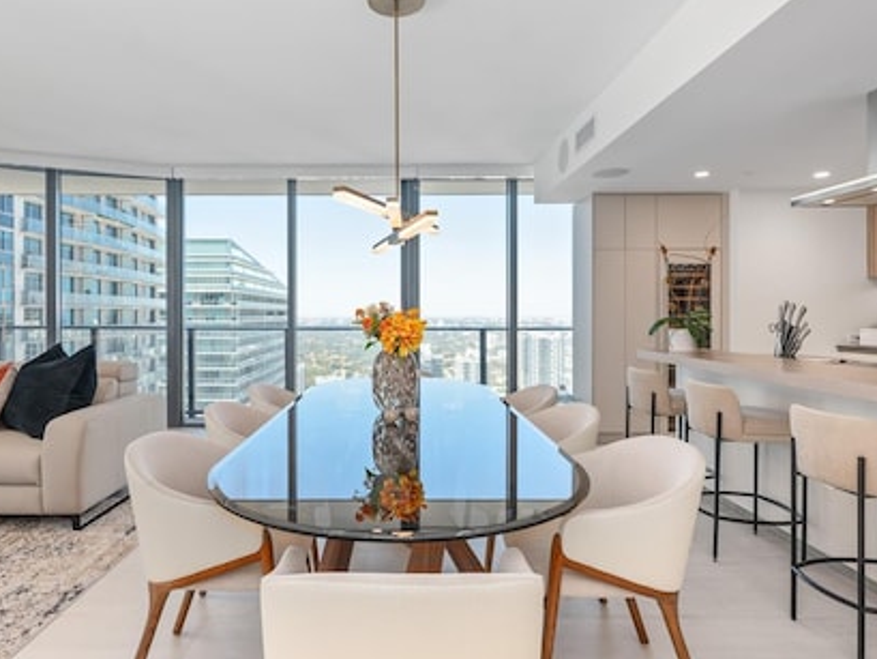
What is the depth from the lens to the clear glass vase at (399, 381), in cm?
248.2
